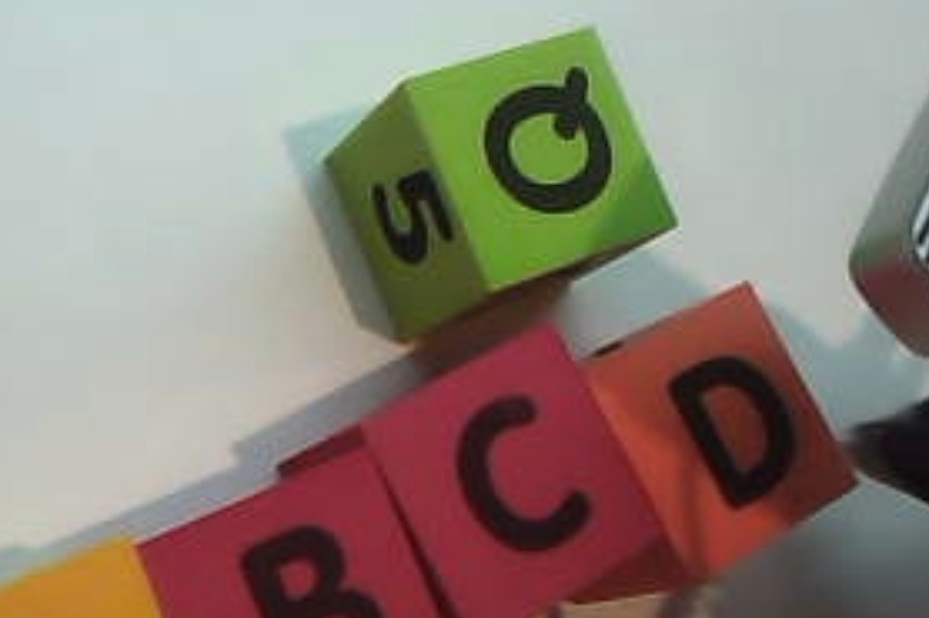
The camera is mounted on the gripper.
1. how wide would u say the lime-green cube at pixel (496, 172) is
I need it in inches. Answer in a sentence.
From the image, the width of the lime-green cube at pixel (496, 172) is estimated at 2.7 in.
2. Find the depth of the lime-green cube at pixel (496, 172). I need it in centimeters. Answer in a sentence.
The lime-green cube at pixel (496, 172) sits 32.4 cm from the camera.
